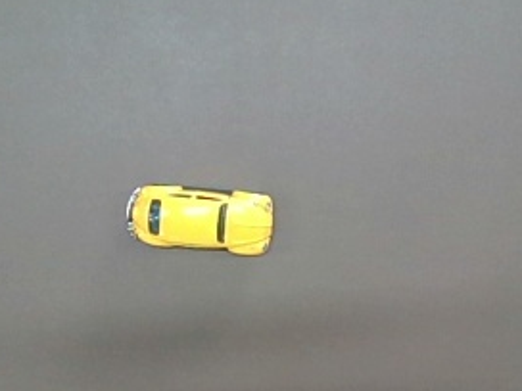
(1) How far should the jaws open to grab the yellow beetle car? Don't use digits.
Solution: five centimetres
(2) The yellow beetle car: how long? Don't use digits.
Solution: eleven centimetres
